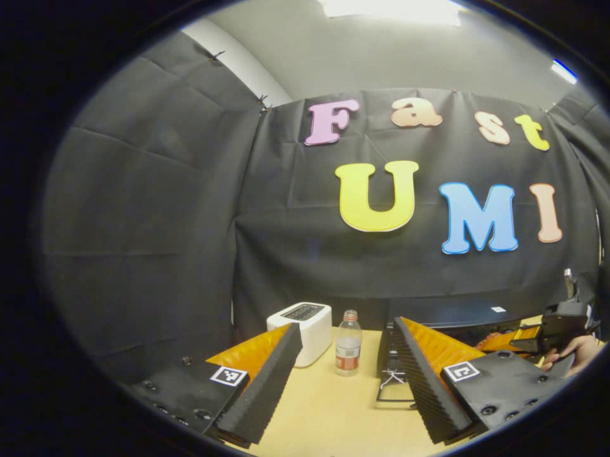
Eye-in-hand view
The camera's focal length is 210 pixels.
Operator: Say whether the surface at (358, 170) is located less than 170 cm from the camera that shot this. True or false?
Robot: True.
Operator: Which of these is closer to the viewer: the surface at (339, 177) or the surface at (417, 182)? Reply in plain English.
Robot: Of the two, the surface at (339, 177) and the surface at (417, 182), the one nearest the camera is the surface at (417, 182).
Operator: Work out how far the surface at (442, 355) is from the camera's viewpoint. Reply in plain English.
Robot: The surface at (442, 355) appears at a camera distance of 6.7 cm.
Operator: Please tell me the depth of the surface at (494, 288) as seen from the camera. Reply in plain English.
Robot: Relative to the camera, the surface at (494, 288) sits at a depth of 50.7 cm.
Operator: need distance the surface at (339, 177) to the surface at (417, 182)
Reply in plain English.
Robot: Going straight from the surface at (339, 177) to the surface at (417, 182) covers 34.7 cm.
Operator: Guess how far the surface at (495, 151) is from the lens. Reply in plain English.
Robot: From the viewpoint of this photo, the surface at (495, 151) is 59.7 cm away.
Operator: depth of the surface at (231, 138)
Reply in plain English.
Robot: The distance from the camera to the surface at (231, 138) comes out to 100.2 cm.
